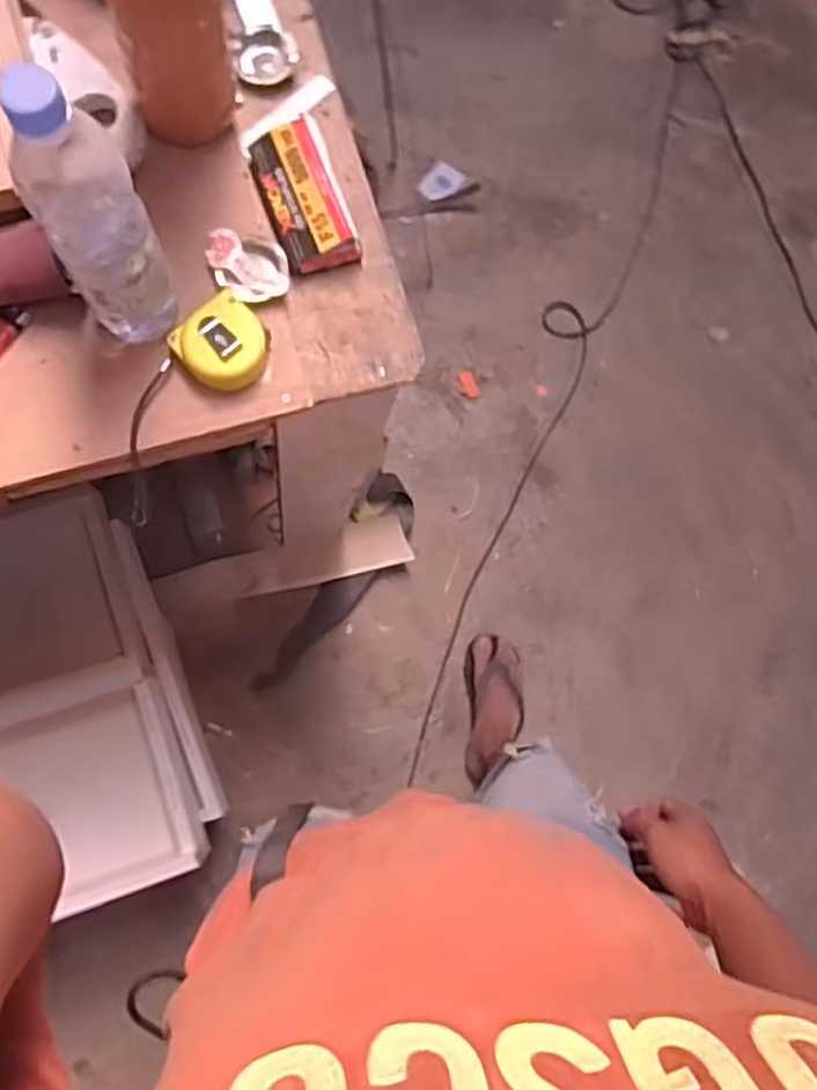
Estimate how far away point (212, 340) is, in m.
0.607
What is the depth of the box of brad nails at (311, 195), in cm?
67.0
